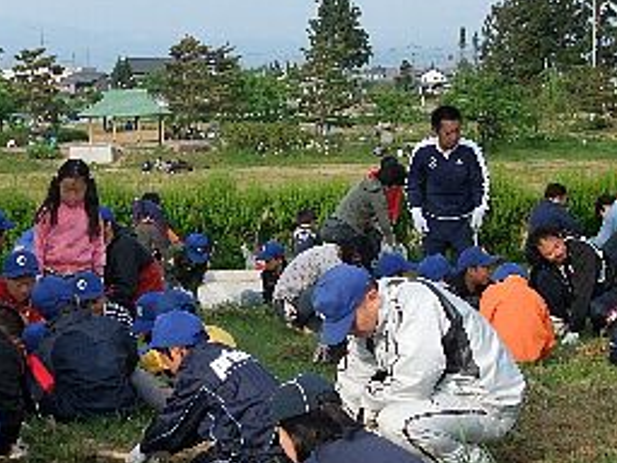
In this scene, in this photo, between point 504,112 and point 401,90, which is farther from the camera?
point 401,90

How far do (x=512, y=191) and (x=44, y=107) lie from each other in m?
43.9

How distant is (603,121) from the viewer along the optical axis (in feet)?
177

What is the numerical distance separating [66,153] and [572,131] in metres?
18.4

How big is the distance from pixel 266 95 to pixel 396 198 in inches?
1708

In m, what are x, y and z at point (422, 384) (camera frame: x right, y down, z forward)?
(0.47, 0.64, 5.86)

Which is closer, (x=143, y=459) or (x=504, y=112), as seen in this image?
(x=143, y=459)

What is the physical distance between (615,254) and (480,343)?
5374 mm

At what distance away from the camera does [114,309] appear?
821 centimetres

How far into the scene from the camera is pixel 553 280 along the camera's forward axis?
1093cm

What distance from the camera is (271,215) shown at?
1767 cm

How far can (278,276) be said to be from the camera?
12.6 m

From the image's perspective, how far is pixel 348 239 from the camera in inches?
429

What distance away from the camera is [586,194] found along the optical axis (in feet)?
63.3

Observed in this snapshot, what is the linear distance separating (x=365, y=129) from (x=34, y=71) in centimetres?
1487

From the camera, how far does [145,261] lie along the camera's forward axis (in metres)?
9.18

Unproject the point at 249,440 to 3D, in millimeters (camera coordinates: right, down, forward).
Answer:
(-243, 865, 5788)

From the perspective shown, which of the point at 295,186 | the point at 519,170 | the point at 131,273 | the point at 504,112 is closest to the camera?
the point at 131,273

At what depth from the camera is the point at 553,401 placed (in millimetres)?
8094

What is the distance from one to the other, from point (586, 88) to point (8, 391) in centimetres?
4975

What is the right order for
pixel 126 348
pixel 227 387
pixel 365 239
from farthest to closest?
pixel 365 239
pixel 126 348
pixel 227 387

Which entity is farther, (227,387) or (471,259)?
(471,259)

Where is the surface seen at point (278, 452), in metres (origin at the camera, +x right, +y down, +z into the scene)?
(-0.12, 0.89, 5.63)
